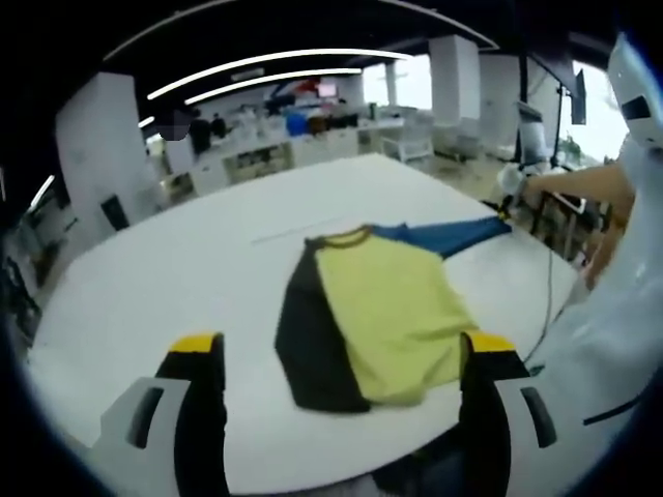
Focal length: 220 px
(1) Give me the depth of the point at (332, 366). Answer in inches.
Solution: 11.2
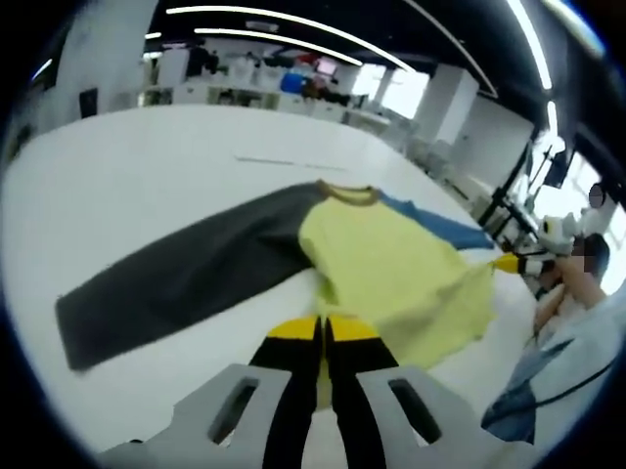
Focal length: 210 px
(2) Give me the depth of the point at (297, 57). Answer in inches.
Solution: 167.1
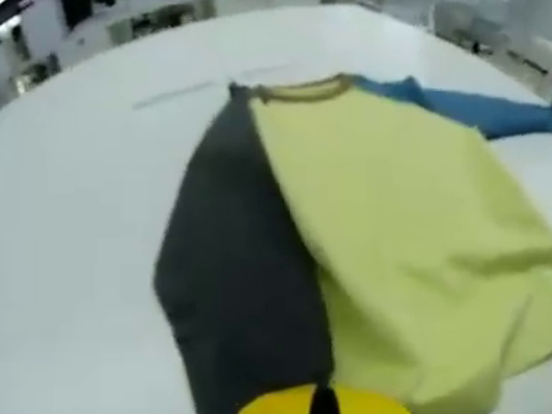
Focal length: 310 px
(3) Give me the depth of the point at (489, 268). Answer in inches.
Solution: 7.6
